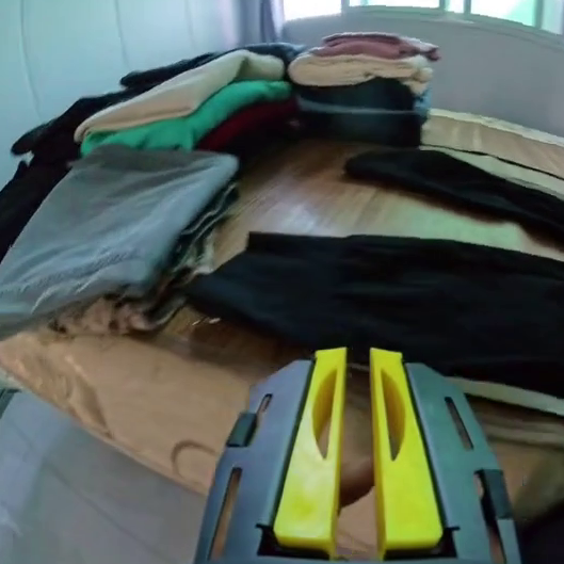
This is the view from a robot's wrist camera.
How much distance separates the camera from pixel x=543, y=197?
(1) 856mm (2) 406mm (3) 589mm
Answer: (2) 406mm
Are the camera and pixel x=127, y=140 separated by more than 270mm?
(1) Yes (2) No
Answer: (1) Yes
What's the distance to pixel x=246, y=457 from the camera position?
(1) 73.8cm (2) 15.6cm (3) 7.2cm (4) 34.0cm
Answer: (3) 7.2cm
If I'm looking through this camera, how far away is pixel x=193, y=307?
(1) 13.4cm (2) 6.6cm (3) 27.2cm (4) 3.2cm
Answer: (3) 27.2cm
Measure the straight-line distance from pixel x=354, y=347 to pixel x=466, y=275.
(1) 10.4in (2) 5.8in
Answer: (2) 5.8in
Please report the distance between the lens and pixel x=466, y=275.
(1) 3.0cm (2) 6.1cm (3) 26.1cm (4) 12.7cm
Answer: (3) 26.1cm
